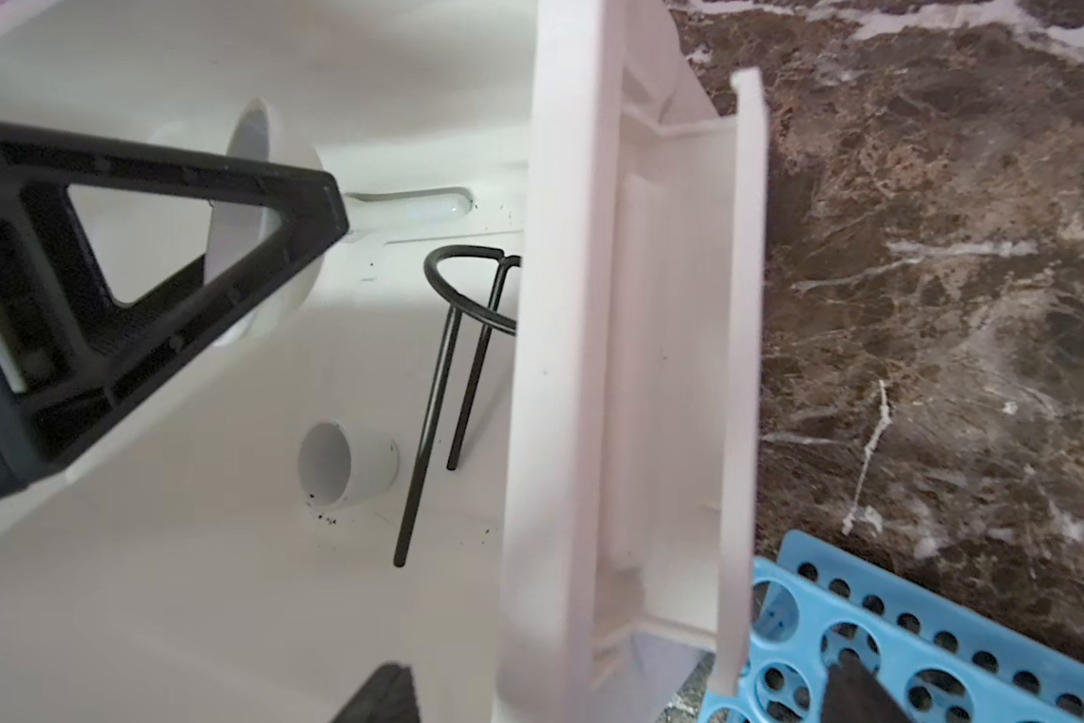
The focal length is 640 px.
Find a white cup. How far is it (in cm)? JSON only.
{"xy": [349, 457], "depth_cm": 31.3}
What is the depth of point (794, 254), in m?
0.257
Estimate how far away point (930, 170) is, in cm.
23.5
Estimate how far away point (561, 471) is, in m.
0.101
